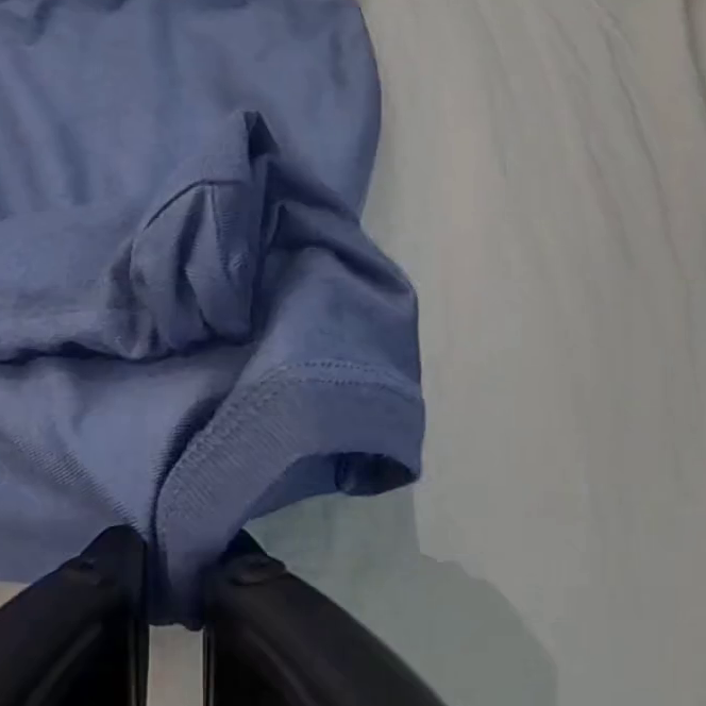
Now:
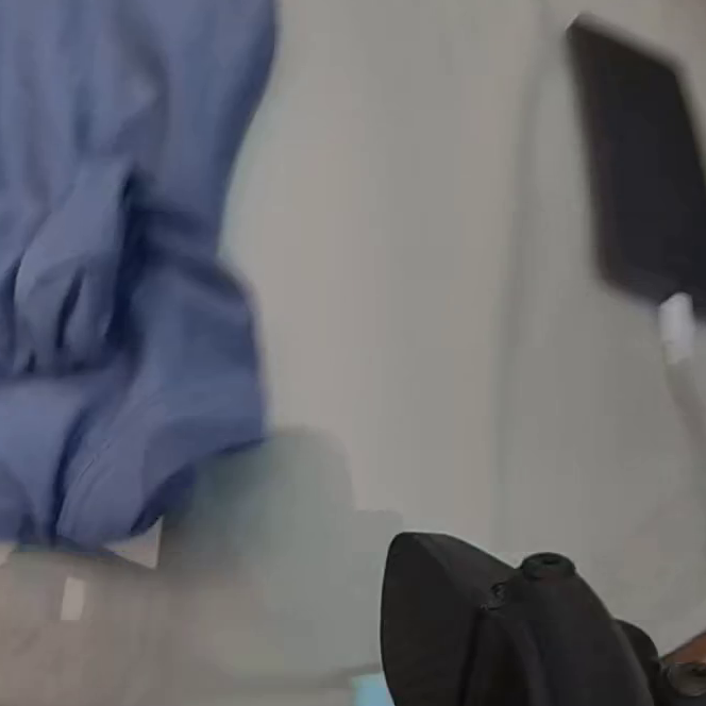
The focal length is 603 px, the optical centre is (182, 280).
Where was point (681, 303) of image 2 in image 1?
out of view
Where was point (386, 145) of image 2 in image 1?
[608, 592]
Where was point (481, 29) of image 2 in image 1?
out of view
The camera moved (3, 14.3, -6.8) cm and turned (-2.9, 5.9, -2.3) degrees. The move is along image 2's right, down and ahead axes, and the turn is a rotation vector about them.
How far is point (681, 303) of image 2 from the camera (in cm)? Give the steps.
In image 1: out of view, so can't triangulate
Estimated depth ≈ 19.1 cm
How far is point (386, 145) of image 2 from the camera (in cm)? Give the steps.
In image 1: (608, 592)
Lens distortion: too large to triangulate
Estimated depth ≈ 22.1 cm
